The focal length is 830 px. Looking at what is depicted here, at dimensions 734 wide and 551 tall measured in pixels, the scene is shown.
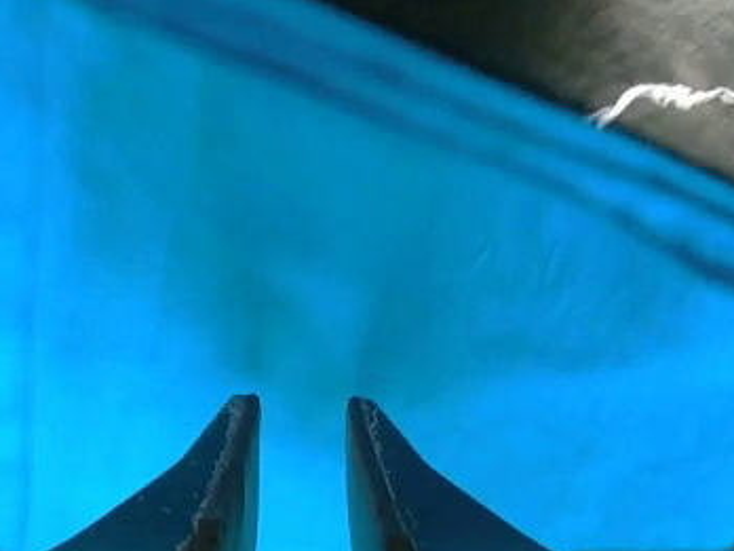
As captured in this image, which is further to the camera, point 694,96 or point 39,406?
point 39,406

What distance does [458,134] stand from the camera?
0.130 meters

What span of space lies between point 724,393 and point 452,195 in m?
0.060

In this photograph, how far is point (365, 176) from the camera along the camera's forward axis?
137 mm

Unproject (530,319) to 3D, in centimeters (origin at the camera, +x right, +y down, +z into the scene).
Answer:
(2.9, 0.8, 14.7)

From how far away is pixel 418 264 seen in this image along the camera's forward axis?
0.146m

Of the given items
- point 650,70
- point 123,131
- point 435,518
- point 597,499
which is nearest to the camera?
point 435,518

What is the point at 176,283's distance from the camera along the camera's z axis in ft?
0.514

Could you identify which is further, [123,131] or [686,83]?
[123,131]

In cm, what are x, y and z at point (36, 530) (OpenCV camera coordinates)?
(-8.4, 6.5, 20.1)

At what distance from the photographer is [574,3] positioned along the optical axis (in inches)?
4.57

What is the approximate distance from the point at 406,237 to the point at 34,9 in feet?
0.233

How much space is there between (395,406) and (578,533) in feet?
0.160

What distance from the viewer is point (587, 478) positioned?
0.545 ft

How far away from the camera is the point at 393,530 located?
89mm

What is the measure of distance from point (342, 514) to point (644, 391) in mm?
71

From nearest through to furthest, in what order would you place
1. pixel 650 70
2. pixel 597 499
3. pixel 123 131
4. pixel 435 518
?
pixel 435 518
pixel 650 70
pixel 123 131
pixel 597 499

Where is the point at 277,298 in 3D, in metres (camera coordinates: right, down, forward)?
(-0.017, 0.004, 0.155)

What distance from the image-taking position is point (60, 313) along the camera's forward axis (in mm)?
165

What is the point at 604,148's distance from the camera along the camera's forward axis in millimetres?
127

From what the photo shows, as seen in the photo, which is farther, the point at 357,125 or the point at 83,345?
the point at 83,345

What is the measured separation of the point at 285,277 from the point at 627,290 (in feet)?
0.195

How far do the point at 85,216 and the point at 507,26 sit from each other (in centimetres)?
8.2
